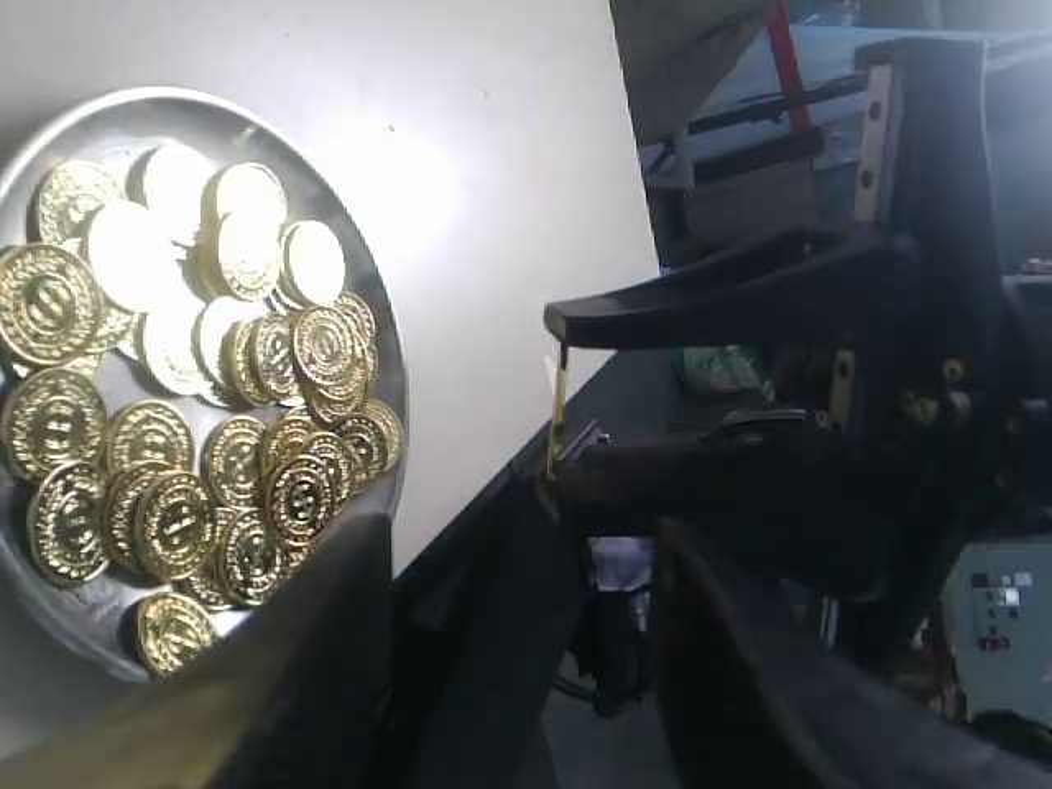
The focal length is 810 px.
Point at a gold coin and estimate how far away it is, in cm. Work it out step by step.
Location: (68, 549)
Edge pixels: (64, 466), (69, 586)
Apparent size = sqrt((69 - 64)**2 + (586 - 466)**2) = 120 px
Physical size ~ 3.3 cm
Distance from the camera = focal length * physical size / apparent size = 810 * 3.3 / 120 = 22.3 cm
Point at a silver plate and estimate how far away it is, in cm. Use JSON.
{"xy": [110, 130], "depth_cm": 25.9}
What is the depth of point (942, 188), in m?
0.190
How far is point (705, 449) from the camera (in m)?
0.213
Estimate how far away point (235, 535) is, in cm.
28.7
